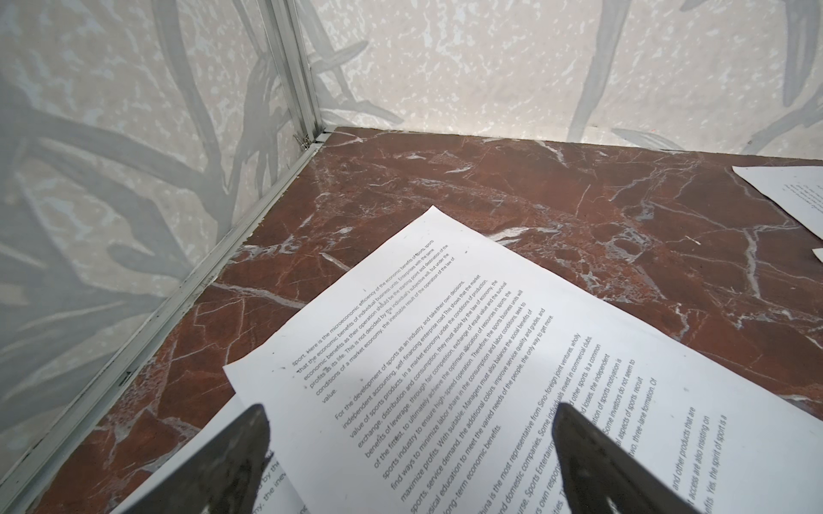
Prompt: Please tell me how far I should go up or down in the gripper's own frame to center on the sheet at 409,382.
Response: Down: 5.8 cm.

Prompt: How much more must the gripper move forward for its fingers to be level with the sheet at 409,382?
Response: ~6.6 cm.

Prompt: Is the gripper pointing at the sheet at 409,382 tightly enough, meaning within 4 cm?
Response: Nope.

